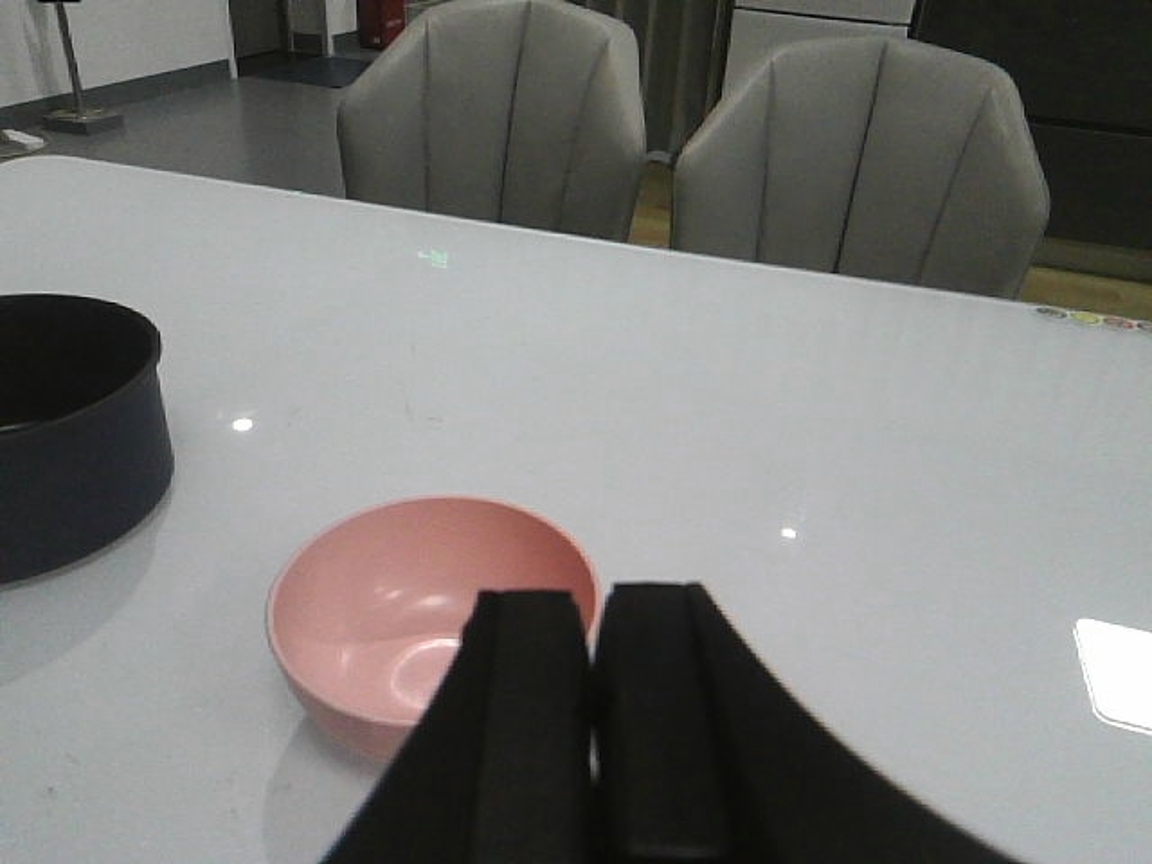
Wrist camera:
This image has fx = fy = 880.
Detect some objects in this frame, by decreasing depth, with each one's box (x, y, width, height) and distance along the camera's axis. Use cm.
1. gray chair: [337, 0, 307, 239], 137.3 cm
2. gray chair: [671, 38, 378, 259], 120.4 cm
3. black pot: [0, 295, 173, 288], 41.8 cm
4. pink bowl: [266, 497, 335, 263], 39.6 cm

